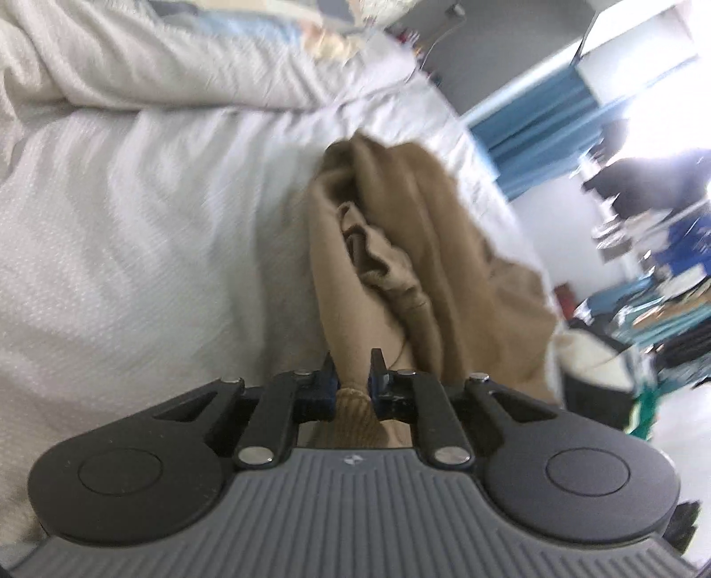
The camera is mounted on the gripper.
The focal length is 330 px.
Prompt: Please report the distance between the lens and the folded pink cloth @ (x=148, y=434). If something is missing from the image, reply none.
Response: none

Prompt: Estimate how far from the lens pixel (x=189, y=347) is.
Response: about 8.9 inches

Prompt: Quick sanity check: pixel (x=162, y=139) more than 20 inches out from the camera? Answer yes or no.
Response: no

